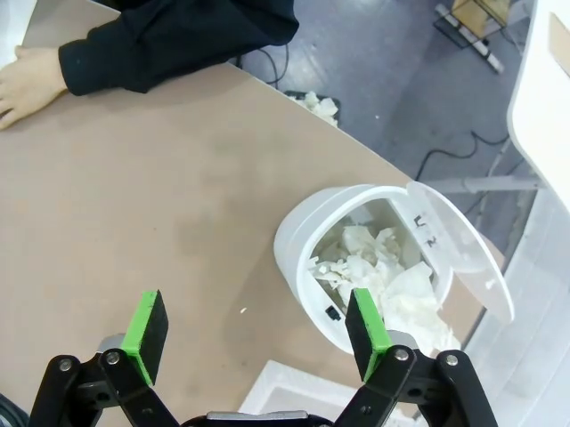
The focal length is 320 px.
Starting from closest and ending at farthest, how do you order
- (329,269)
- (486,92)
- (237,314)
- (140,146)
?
(329,269) < (140,146) < (237,314) < (486,92)

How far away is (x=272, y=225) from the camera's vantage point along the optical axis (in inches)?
14.31

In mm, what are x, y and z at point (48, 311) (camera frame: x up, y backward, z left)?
(-116, -327, 304)

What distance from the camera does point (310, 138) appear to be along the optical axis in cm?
36.2

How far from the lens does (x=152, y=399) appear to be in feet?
0.242

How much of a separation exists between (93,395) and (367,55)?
1482 mm

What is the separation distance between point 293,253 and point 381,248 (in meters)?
0.092

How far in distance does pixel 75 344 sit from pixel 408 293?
1.296ft

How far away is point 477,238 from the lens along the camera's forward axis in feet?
0.472

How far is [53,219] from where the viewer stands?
1.047ft

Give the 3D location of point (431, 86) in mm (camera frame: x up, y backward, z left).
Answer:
(635, -1330, -688)

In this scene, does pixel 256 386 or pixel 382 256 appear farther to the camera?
pixel 256 386

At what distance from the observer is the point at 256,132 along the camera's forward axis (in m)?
0.351

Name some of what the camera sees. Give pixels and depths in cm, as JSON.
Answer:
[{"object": "crumpled paper", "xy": [382, 276], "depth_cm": 26.6}]

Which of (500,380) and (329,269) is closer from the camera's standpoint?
(329,269)

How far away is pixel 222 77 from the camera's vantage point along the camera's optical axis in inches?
13.32

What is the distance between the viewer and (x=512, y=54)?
1.408 metres

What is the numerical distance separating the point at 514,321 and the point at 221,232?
4.955 feet
